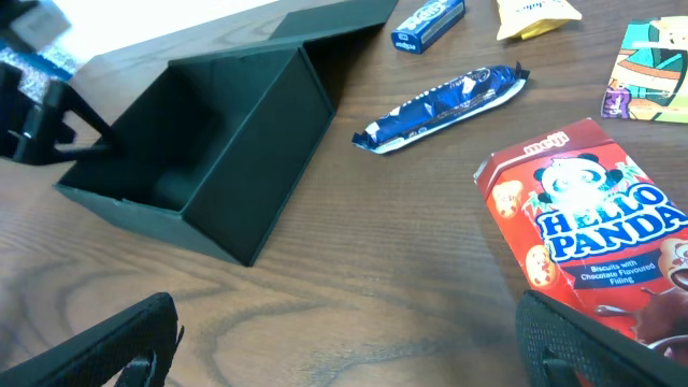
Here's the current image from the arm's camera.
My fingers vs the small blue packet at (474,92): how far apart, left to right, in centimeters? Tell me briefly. 10.5 cm to the right.
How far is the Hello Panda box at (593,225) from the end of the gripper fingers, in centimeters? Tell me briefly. Something like 14.0 cm.
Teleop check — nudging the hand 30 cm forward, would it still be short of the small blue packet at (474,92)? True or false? false
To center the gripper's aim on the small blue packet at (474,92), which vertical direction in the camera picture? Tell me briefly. In the picture, up.
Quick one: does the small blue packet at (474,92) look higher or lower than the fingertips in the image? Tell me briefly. The small blue packet at (474,92) is higher in the image.
